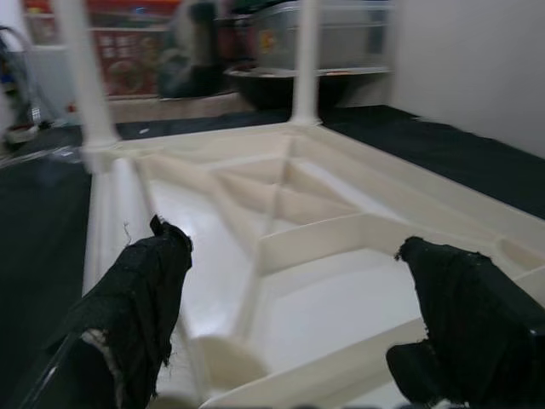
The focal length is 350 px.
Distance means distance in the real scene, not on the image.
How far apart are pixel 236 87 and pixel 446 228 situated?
698 millimetres

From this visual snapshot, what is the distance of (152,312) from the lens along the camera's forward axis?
0.245 feet

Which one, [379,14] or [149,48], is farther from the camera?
[149,48]

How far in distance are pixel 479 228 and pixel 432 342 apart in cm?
25.9

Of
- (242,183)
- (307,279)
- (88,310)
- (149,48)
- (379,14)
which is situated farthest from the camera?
(149,48)

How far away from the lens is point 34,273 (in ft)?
0.963

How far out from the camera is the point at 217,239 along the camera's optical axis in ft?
1.039

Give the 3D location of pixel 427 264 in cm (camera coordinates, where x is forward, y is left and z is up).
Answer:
(9.2, -3.9, -1.6)

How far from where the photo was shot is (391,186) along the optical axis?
1.290 feet

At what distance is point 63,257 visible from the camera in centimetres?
31.3

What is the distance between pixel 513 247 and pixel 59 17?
0.514 m

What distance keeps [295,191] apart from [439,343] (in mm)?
334

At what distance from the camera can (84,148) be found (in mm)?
488

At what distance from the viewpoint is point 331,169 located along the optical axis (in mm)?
464

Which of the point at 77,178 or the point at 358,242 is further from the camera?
the point at 77,178

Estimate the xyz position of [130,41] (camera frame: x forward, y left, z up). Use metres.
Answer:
(0.957, 0.402, 0.451)

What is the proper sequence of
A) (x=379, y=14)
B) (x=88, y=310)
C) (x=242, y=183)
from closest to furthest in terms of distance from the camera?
(x=88, y=310)
(x=242, y=183)
(x=379, y=14)

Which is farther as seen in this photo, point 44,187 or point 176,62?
point 176,62

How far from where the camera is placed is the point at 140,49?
97.2cm

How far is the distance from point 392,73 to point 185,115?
1.999ft

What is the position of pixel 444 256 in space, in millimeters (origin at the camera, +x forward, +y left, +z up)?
(86, -41, -12)

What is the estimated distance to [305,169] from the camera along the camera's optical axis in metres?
0.441
